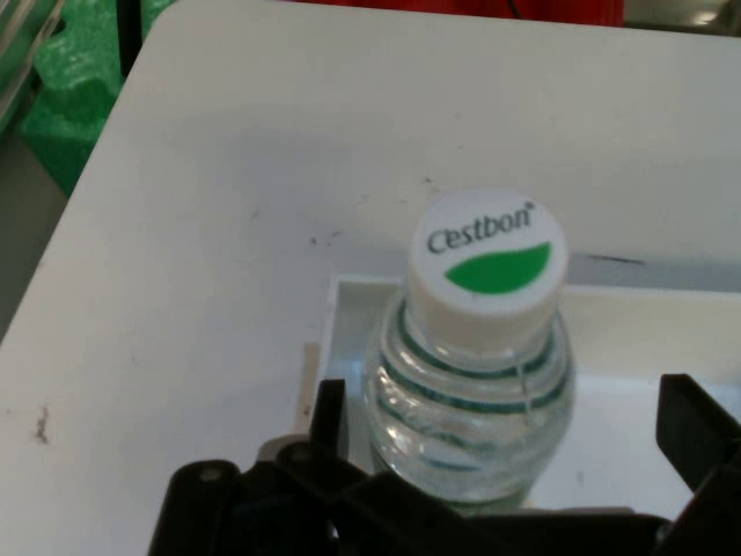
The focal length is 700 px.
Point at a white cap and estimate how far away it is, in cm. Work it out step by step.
Pixel: (490, 251)
Endpoints: (464, 351), (506, 190)
Span in pixels = sqrt((506 - 464)^2 + (351 - 190)^2) = 166 px
Real span ≈ 3.5 cm
Depth = focal length * real span / span in pixels = 700 * 3.5 / 166 = 14.8 cm
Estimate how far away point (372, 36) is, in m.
0.442
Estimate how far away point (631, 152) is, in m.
0.386
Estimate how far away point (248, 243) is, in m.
0.373
